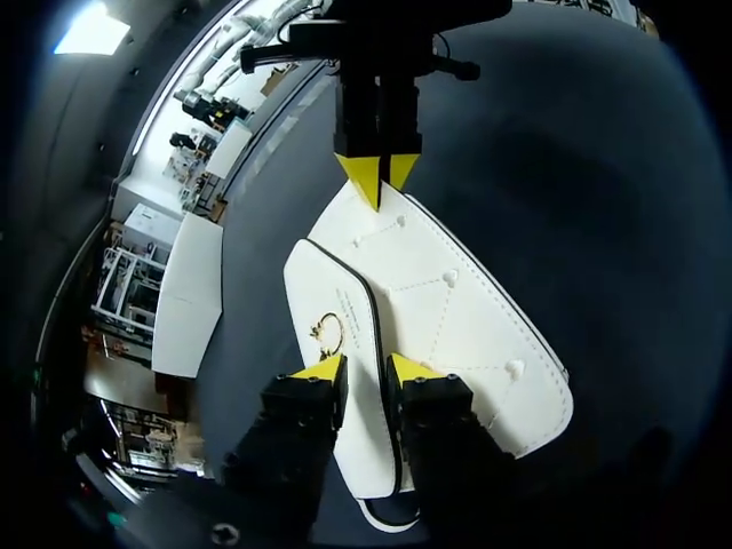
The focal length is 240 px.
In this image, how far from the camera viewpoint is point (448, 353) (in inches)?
4.10

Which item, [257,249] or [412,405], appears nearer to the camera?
[412,405]

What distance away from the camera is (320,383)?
86 millimetres

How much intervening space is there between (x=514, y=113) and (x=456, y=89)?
97 mm

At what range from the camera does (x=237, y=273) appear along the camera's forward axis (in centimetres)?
45.7

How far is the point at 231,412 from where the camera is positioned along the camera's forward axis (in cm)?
32.5

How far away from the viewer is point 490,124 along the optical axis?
17.9cm

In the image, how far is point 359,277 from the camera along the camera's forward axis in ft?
0.474

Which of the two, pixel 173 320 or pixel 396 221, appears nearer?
pixel 396 221

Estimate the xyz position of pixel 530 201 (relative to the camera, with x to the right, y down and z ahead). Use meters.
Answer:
(0.119, -0.051, 0.141)

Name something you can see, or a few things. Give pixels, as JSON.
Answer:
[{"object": "gold ring clasp", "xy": [328, 332]}]

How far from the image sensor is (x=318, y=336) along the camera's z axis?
157 mm

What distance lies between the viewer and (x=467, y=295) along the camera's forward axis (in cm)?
10.5

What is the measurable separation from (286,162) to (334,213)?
387 mm

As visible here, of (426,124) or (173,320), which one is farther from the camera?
(173,320)

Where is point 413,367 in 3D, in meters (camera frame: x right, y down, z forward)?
(0.021, 0.042, 0.100)

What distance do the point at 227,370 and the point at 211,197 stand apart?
18.364ft

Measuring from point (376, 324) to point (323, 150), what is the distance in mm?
355
